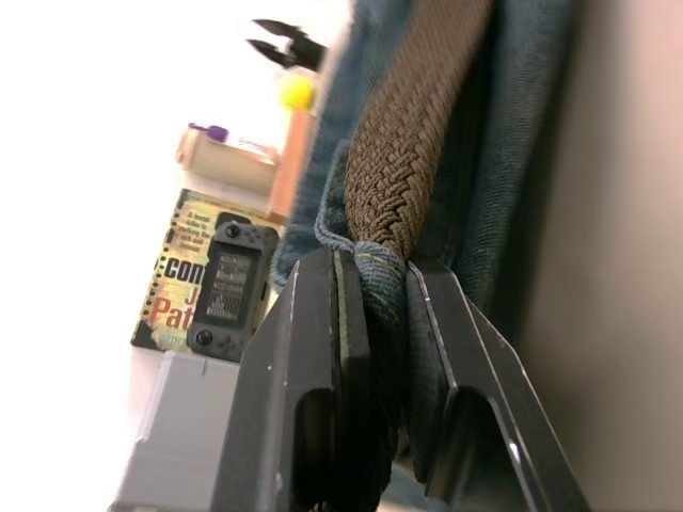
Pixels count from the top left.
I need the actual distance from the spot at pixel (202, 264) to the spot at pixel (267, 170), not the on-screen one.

around 7.0 in

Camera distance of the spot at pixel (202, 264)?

around 24.6 in

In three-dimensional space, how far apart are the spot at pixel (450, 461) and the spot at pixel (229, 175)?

around 26.0 in

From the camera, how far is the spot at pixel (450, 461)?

around 2.4 in

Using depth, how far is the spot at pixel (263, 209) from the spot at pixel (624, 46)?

around 23.8 in

